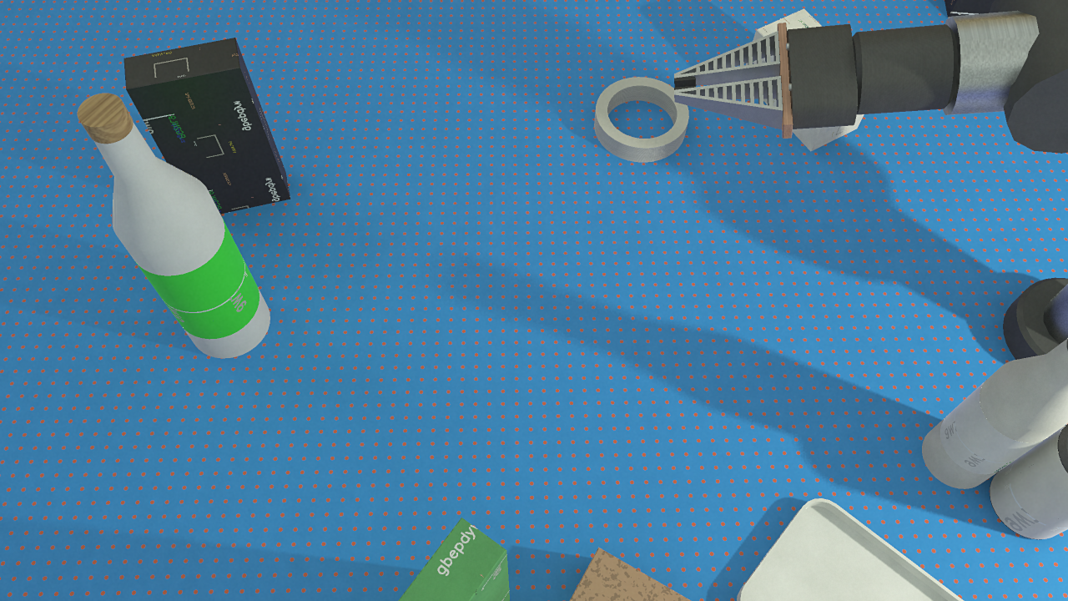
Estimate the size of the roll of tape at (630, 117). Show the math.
Real size ≈ 10.0 cm
Edges: (595, 113), (687, 125)
Size in pixels = √((687 - 595)² + (125 - 113)²) = 93 px
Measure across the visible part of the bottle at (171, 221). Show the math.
Real size ≈ 7.4 cm
Edges: (129, 252), (209, 195)
Size in pixels = √((209 - 129)² + (252 - 195)²) = 98 px
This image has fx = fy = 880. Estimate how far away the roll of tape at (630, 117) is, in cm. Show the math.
Distance from the camera = focal length · real size / size in pixels = 880 · 10.0 / 93 = 94.6 cm
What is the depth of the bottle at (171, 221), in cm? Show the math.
Distance from the camera = focal length · real size / size in pixels = 880 · 7.4 / 98 = 66.4 cm
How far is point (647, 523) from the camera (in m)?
0.757
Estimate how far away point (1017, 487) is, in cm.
72.4
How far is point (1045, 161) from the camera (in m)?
0.959
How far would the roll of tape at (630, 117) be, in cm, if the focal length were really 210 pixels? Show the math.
Distance from the camera = focal length · real size / size in pixels = 210 · 10.0 / 93 = 22.6 cm
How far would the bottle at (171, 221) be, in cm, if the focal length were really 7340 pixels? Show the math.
Distance from the camera = focal length · real size / size in pixels = 7340 · 7.4 / 98 = 554.2 cm
